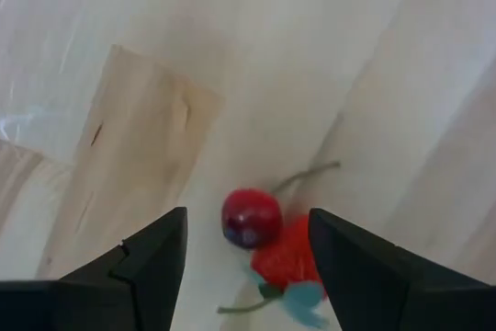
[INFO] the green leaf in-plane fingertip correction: 0.9 cm right, 3.3 cm down
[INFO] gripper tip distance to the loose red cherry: 0.4 cm
